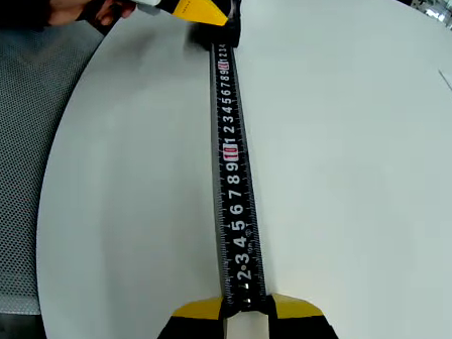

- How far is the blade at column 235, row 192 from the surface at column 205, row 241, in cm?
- Approx. 4 cm.
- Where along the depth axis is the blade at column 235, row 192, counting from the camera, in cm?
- Approx. 13 cm.
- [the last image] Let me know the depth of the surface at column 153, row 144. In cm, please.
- Approx. 17 cm.
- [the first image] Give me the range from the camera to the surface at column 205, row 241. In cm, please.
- Approx. 14 cm.
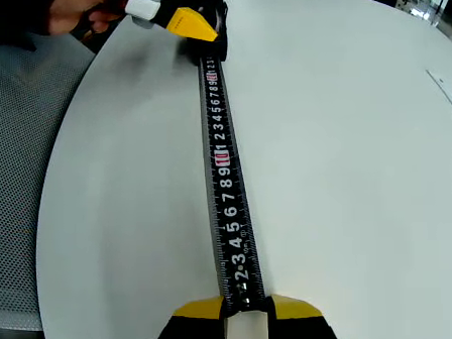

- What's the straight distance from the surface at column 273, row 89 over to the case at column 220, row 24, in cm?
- Approx. 9 cm.
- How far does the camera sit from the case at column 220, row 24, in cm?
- Approx. 19 cm.
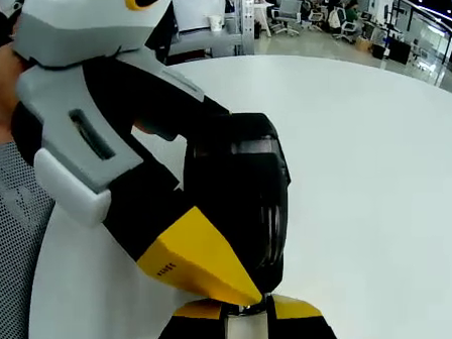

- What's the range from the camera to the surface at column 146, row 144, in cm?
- Approx. 23 cm.
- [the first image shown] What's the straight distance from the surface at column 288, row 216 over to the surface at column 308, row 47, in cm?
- Approx. 20 cm.
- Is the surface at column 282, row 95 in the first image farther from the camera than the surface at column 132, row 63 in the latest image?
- Yes.
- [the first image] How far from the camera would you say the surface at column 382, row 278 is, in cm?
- Approx. 11 cm.
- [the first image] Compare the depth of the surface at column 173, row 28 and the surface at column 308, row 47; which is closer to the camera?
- The surface at column 308, row 47.
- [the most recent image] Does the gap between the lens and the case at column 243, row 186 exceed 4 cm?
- Yes.
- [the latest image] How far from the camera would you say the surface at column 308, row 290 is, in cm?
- Approx. 11 cm.
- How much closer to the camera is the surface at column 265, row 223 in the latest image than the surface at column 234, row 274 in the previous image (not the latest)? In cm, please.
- 3 cm.
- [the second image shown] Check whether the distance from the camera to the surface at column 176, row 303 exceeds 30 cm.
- No.
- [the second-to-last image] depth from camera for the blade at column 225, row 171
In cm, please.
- Approx. 15 cm.
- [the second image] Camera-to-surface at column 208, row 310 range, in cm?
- Approx. 8 cm.
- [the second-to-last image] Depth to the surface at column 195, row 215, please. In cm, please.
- Approx. 15 cm.
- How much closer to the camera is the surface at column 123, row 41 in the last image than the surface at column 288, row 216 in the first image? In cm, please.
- 4 cm.
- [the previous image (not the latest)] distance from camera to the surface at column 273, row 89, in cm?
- Approx. 20 cm.
